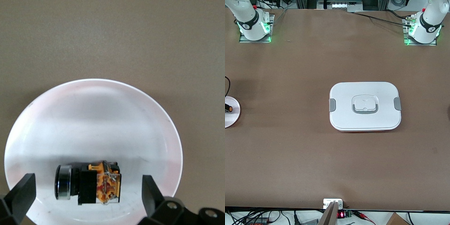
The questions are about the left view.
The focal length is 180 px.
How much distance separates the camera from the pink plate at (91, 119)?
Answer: It's about 7.7 in away.
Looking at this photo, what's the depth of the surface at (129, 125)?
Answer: About 7.9 in.
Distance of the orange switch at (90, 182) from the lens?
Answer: It's about 7.2 in away.
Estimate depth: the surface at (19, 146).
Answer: 7.3 in or so.
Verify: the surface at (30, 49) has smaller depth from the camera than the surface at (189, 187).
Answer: Yep
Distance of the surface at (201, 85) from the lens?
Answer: It's about 7.9 in away.
